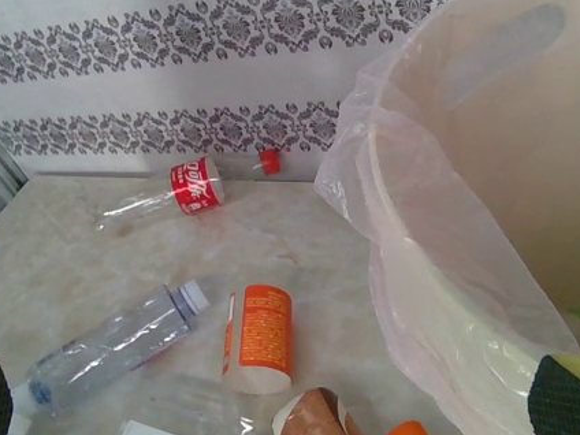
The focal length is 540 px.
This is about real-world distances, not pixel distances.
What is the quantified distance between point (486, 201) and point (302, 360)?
0.246 m

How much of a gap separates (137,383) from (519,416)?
447mm

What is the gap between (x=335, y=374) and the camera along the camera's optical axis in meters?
0.475

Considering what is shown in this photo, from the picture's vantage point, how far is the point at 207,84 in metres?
0.609

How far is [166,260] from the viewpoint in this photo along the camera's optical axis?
63.3cm

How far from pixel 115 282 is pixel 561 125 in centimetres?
49.9

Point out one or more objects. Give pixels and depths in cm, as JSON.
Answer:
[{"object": "pinkish bag", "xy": [419, 298], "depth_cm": 16.8}]

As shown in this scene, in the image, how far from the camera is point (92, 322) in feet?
1.969

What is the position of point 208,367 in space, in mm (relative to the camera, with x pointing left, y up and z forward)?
(77, -141, 516)

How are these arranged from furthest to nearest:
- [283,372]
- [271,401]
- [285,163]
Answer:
[285,163] > [271,401] > [283,372]

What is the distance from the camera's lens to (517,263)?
17.3cm

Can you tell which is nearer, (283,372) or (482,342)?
(482,342)

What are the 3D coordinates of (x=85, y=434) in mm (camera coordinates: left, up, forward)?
(190, -201, 505)

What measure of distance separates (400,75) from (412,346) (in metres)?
0.111

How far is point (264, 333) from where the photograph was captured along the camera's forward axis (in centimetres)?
45.5

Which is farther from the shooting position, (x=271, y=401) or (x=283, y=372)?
(x=271, y=401)

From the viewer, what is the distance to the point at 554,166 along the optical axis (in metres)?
0.328

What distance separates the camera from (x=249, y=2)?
1.675 feet
